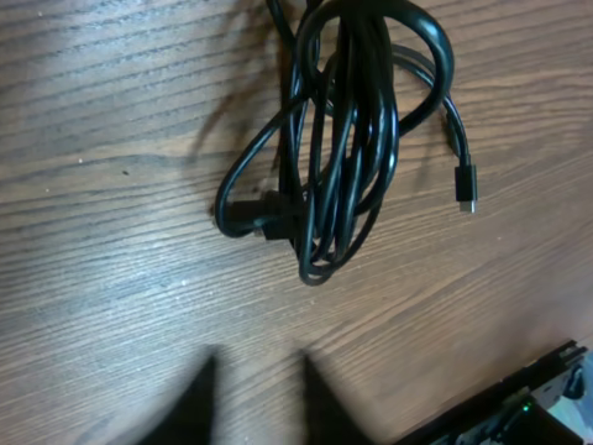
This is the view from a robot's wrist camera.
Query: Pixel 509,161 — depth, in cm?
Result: ~33.2 centimeters
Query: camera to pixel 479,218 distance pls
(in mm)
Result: ~344 millimeters
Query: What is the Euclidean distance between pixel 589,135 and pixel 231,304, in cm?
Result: ~35.1 centimeters
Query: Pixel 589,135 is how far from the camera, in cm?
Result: ~37.6 centimeters
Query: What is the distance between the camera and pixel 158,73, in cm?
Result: ~17.3 centimeters
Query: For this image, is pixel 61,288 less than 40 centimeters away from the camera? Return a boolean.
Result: True
